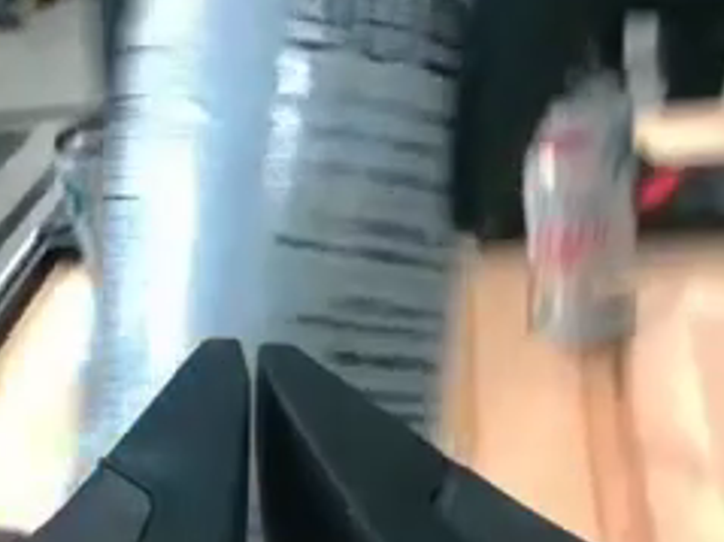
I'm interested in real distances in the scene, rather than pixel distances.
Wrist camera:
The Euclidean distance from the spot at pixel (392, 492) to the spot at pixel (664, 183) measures 26 inches.
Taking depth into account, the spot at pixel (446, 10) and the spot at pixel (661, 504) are 16 inches apart.
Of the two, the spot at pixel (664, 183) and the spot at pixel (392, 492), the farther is the spot at pixel (664, 183).
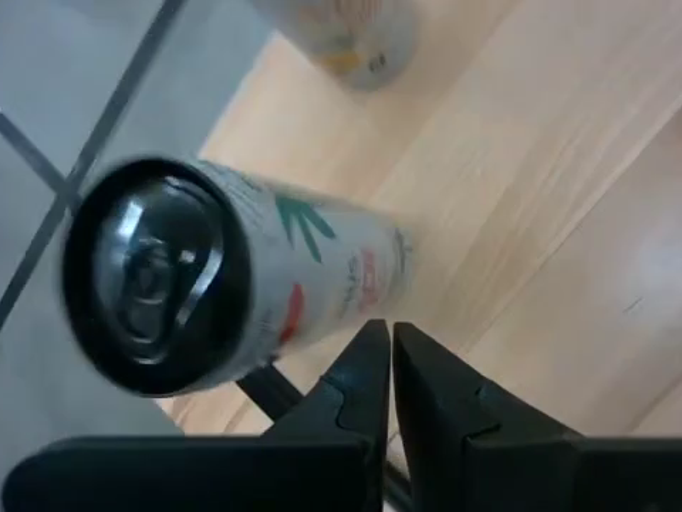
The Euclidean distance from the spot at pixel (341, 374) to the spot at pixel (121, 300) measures 2 inches.
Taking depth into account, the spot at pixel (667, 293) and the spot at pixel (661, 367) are 2 inches apart.
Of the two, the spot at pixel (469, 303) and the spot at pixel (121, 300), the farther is the spot at pixel (469, 303).
